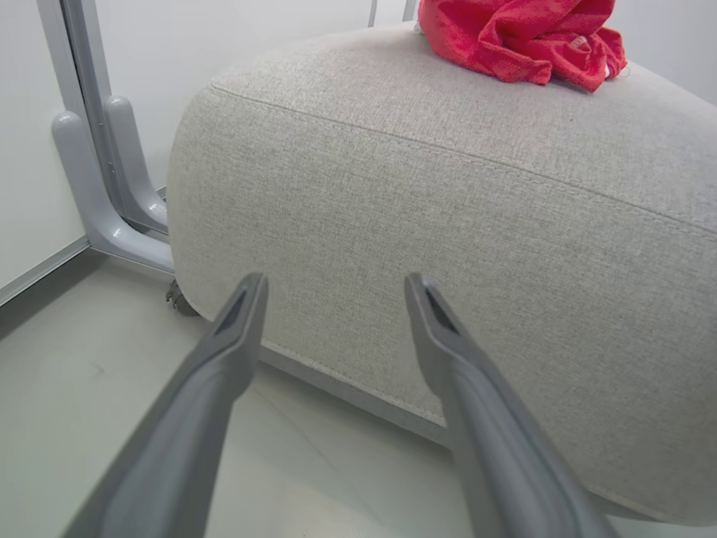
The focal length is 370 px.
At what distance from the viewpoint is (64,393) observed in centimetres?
40.1

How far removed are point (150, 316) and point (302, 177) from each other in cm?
38.1

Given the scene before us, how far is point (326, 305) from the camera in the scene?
0.944 feet

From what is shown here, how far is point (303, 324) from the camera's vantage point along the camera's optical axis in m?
0.312

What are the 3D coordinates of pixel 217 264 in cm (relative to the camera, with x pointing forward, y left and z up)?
(31.5, 12.2, 0.3)

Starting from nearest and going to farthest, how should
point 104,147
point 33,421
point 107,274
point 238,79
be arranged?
point 238,79 → point 33,421 → point 104,147 → point 107,274

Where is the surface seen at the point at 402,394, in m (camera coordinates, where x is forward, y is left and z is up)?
(0.312, -0.037, -0.106)

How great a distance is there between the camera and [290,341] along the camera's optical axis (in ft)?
1.092

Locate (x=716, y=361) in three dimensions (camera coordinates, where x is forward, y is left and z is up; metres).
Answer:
(0.202, -0.200, -0.052)

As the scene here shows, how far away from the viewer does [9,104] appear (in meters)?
0.342

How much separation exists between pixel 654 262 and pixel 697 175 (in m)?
0.065

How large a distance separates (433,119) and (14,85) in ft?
1.382

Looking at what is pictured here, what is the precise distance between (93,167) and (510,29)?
502mm

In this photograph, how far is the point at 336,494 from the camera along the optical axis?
0.374 m

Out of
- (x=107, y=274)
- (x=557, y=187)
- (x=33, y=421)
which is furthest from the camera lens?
(x=107, y=274)

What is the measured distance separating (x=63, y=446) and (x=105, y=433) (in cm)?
3.9

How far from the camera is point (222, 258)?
308 mm

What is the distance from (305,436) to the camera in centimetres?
41.3

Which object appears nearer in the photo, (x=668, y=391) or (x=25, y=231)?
(x=668, y=391)

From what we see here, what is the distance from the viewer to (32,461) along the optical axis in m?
0.344

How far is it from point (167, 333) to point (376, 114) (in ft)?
1.346

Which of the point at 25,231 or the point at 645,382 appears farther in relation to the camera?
the point at 25,231

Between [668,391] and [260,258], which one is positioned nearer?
[668,391]
